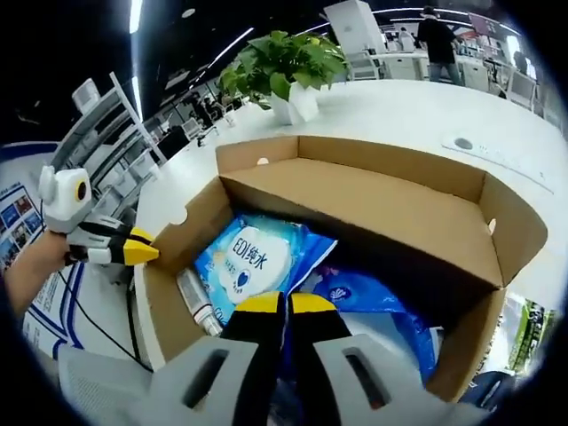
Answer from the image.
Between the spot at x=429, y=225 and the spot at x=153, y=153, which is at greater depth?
the spot at x=153, y=153
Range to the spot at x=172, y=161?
roughly 1088 mm
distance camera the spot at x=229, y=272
roughly 159 mm
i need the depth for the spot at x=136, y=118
roughly 1284 mm
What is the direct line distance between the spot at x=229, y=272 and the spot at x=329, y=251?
roughly 94 mm
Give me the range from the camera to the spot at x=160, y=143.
roughly 2023 mm
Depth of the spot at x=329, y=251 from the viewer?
roughly 120 mm
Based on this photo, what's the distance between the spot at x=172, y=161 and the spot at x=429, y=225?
roughly 1358 mm
